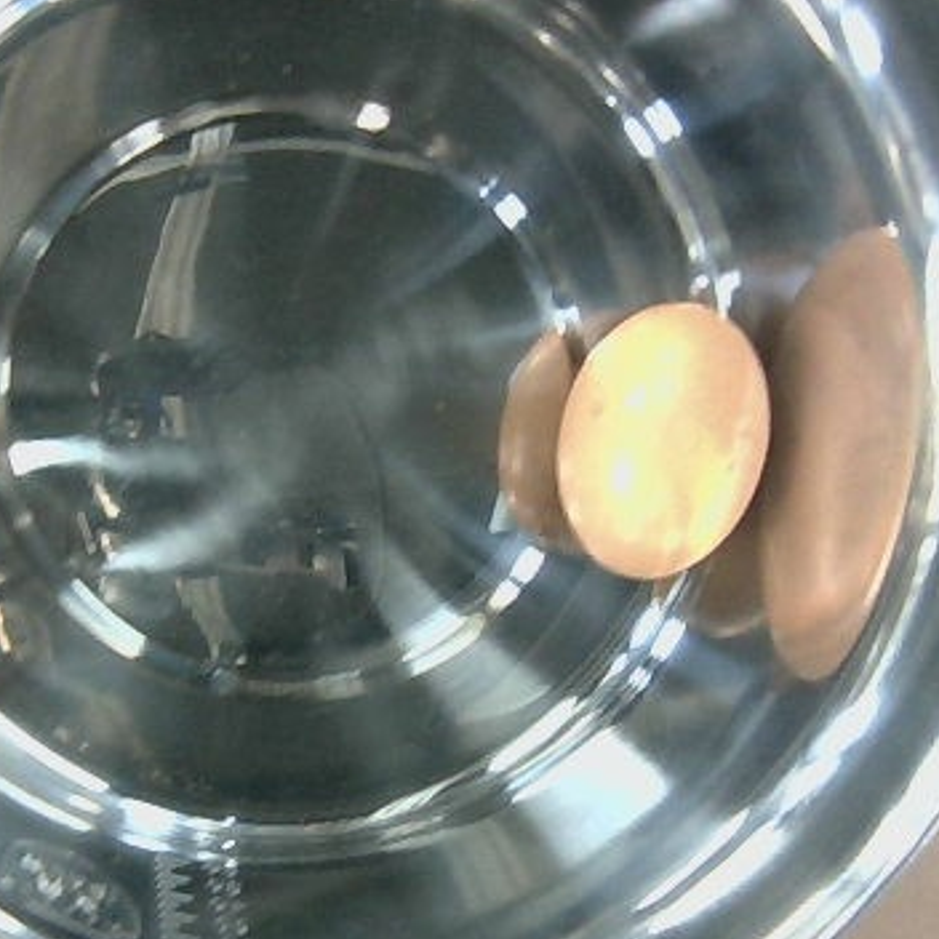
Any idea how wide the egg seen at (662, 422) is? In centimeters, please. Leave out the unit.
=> 4.1
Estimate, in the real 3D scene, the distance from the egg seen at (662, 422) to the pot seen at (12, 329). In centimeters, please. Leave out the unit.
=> 13.9
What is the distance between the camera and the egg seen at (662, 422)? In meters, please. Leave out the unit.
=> 0.240
